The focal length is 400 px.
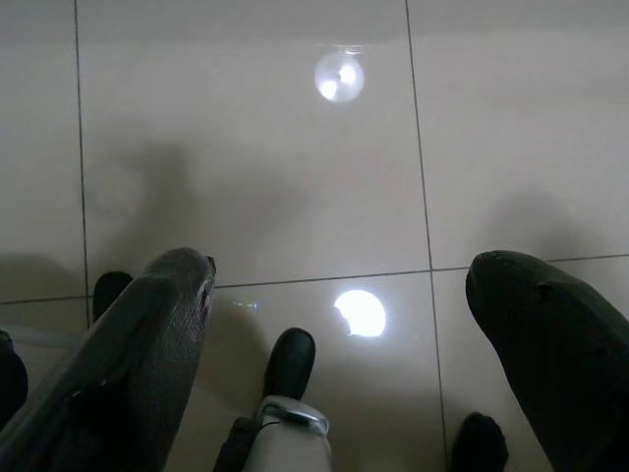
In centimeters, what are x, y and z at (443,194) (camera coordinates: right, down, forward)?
(23.4, -6.0, 68.9)

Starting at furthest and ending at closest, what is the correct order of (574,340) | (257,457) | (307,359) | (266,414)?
(307,359) > (266,414) > (257,457) > (574,340)

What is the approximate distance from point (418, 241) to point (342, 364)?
244 millimetres

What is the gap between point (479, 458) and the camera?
645 mm

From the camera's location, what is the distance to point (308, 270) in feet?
2.141

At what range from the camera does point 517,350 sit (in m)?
0.081

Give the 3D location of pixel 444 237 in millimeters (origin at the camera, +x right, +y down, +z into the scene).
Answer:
(233, 15, 682)

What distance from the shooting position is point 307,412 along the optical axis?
323 mm

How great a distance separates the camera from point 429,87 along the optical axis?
0.699 meters

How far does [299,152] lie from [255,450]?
0.488 meters

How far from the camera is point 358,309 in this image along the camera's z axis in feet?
2.187

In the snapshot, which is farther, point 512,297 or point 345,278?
point 345,278

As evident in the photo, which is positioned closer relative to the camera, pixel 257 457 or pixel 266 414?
pixel 257 457

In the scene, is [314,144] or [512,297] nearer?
[512,297]

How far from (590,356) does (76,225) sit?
2.370 ft

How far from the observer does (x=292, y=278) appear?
0.650m

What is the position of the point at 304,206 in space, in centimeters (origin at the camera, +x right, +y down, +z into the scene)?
(-1.0, -3.7, 66.3)

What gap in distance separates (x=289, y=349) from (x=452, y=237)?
1.105 feet

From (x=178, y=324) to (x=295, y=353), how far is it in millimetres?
590

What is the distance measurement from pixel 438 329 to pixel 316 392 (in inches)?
9.14

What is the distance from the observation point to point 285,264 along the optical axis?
0.652 m

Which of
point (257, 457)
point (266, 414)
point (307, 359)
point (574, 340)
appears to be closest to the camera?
point (574, 340)

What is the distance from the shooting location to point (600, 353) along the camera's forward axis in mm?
61
